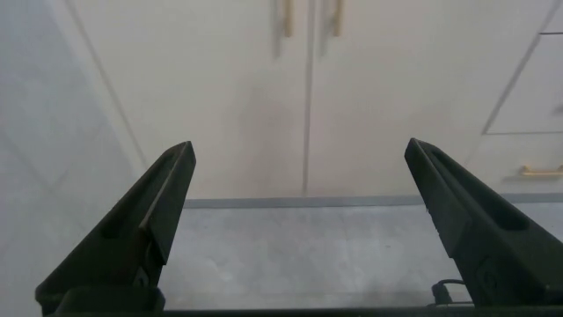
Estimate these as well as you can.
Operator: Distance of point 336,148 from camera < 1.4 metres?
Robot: yes
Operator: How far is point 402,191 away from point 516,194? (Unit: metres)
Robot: 0.369
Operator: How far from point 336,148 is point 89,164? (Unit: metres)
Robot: 0.516
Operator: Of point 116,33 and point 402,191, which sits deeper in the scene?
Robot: point 402,191
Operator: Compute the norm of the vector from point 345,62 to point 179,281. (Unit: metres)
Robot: 0.641
